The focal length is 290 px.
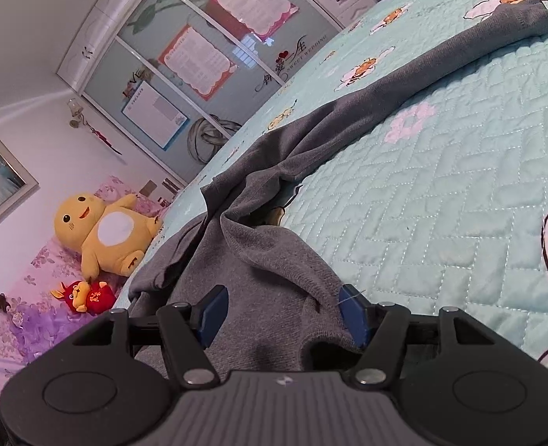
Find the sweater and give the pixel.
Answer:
(254, 280)

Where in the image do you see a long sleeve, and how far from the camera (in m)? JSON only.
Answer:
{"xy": [422, 80], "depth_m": 0.223}

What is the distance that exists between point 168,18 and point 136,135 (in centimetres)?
117.6

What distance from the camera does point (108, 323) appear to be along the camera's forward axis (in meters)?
0.079

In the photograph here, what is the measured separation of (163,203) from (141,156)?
739mm

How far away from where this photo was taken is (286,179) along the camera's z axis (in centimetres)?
32.9

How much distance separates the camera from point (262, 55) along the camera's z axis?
214.1 centimetres

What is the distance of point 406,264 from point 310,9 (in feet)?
8.100

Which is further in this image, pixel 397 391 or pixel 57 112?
pixel 57 112

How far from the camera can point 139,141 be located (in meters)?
2.603

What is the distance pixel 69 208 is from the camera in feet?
4.361

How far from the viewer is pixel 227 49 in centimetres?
213.1

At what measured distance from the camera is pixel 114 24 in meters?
1.921

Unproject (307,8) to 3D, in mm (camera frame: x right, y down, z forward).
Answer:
(244, -1724, 1874)

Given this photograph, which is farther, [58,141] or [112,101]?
[112,101]

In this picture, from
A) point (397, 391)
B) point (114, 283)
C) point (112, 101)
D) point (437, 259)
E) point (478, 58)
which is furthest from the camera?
point (112, 101)

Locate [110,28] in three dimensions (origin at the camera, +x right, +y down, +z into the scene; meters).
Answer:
(-1.548, -1.797, 1.940)

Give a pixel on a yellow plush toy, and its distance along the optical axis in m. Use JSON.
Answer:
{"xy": [105, 237], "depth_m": 1.352}

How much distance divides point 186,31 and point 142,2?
574mm

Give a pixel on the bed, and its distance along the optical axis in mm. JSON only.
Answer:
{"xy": [462, 202], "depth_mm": 126}

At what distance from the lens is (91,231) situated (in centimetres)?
134.8
